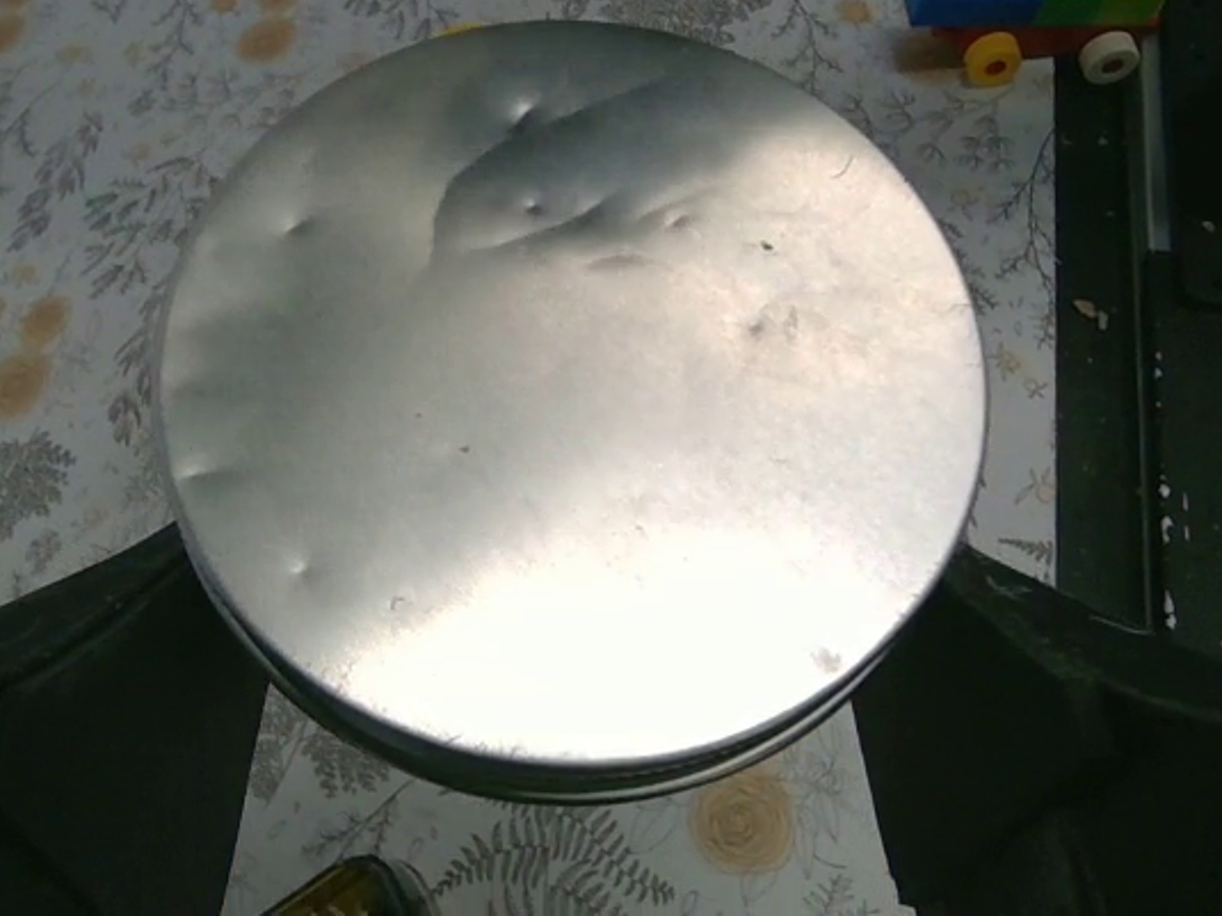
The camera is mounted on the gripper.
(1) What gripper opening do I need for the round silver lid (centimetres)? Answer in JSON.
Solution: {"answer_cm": 7.8}
